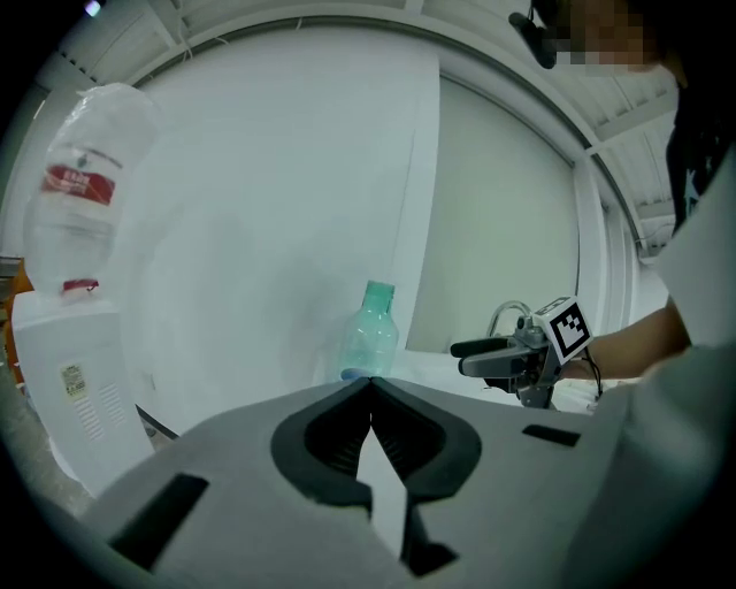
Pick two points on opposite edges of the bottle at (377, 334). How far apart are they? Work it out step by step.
Physical span ≈ 12.3 cm
Opposite edges: (345, 326), (398, 340)
Apparent span = sqrt((398 - 345)^2 + (340 - 326)^2) = 55 px
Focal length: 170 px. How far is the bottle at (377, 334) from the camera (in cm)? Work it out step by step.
Depth = focal length * physical span / apparent span = 170 * 12.3 / 55 = 38.0 cm
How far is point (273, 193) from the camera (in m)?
0.46
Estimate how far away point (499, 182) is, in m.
0.70
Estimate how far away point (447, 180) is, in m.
0.66
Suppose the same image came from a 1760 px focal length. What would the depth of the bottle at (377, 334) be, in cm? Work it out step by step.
Depth = focal length * physical span / apparent span = 1760 * 12.3 / 55 = 393.6 cm
